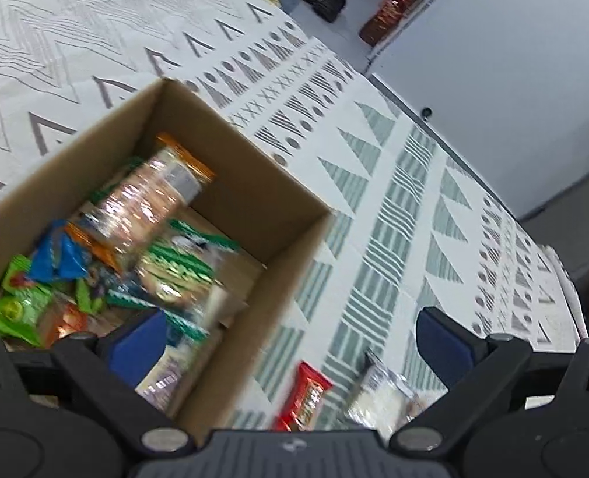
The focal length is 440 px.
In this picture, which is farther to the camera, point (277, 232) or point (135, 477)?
point (277, 232)

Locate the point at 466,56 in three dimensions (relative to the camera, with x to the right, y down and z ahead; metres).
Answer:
(0.634, -0.662, 1.400)

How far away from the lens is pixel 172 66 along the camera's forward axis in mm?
417

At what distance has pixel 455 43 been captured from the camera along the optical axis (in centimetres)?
138.7

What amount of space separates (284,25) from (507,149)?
1.28 m

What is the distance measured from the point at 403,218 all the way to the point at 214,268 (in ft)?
1.04

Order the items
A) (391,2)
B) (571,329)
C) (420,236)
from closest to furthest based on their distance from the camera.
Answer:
(420,236) < (571,329) < (391,2)

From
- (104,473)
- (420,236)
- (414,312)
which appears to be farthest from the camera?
(420,236)

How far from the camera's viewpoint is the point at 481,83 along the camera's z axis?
4.717 ft

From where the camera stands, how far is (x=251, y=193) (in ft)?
0.99

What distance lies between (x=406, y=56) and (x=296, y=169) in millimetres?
1291

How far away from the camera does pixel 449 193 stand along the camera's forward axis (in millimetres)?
621

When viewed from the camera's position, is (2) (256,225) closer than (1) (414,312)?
Yes

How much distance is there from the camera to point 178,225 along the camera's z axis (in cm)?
28.4

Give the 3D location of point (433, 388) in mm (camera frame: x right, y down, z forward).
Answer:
(144, 158, 418)

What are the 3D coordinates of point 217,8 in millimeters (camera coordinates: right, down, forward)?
(-107, -316, 530)

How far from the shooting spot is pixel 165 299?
244 millimetres

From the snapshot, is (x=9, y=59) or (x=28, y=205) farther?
(x=9, y=59)

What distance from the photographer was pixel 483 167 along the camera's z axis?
1.65 m

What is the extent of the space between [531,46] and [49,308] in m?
1.60

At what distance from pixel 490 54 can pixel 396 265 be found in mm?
1267

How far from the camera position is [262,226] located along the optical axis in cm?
32.0

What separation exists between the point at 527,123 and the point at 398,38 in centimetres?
59.6
